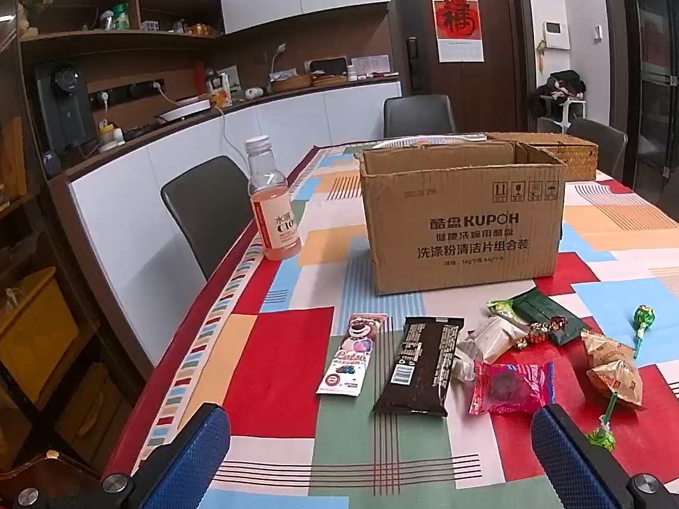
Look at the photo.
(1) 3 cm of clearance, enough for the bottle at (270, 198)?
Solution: no
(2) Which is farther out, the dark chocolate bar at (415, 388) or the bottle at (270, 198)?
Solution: the bottle
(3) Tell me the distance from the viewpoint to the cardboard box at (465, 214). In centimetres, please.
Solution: 38.2 cm
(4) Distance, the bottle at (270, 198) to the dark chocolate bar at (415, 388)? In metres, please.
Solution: 0.362 m
